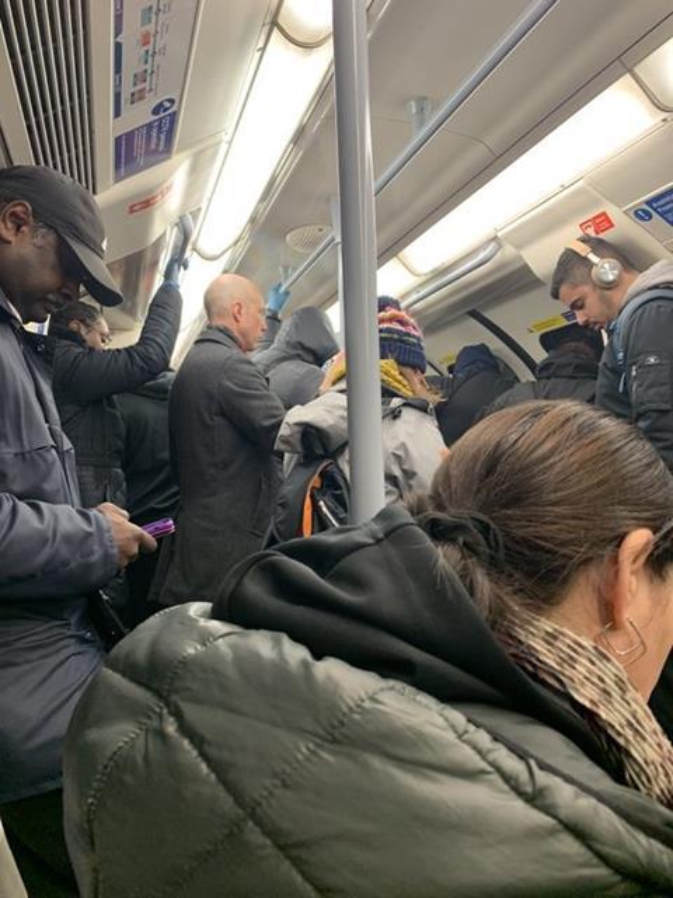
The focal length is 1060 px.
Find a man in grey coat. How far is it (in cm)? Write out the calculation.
Pixel: (220, 445)
Edge pixels: (206, 599), (237, 277)
Apparent size = sqrt((237 - 206)^2 + (599 - 277)^2) = 323 px
True size ≈ 87.9 cm
Depth = focal length * true size / apparent size = 1060 * 87.9 / 323 = 288.5 cm
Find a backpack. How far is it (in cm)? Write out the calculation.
Pixel: (318, 487)
Edge pixels: (267, 547), (404, 399)
Apparent size = sqrt((404 - 267)^2 + (547 - 399)^2) = 202 px
True size ≈ 47.4 cm
Depth = focal length * true size / apparent size = 1060 * 47.4 / 202 = 248.7 cm
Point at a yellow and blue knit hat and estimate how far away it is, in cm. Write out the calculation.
Pixel: (400, 336)
Edge pixels: (380, 296), (419, 371)
Apparent size = sqrt((419 - 380)^2 + (371 - 296)^2) = 85 px
True size ≈ 21.1 cm
Depth = focal length * true size / apparent size = 1060 * 21.1 / 85 = 263.1 cm
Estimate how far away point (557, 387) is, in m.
3.534
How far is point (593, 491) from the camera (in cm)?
157.5
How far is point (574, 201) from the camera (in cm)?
380.4
